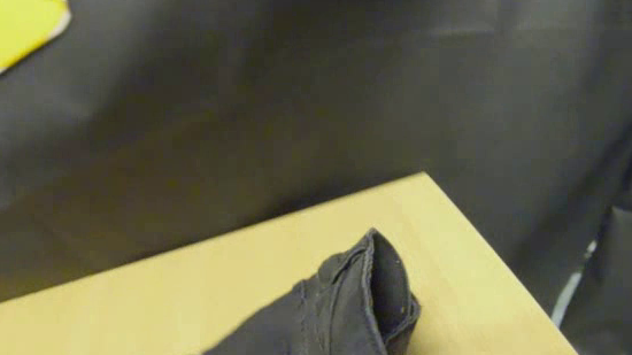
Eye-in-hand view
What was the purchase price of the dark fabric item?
This cannot be determined from the photo.
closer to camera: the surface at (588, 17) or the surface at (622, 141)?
Between the surface at (622, 141) and the surface at (588, 17), the nearer to the camera turns out to be the surface at (588, 17).
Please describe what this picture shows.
The picture shows a dark fabric item lying on a light wood-coloured surface, with black sheeting behind it and part of something yellow at the upper left.
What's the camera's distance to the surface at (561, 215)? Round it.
From where the picture was taken, the surface at (561, 215) is about 0.57 m away.
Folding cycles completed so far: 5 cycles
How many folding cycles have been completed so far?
So far, 5 cycles have been completed.
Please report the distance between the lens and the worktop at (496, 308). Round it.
Along the camera's viewing axis, the worktop at (496, 308) is 0.27 m out.
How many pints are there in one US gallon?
Eight pints.
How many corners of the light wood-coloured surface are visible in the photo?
One corner of the surface is visible.
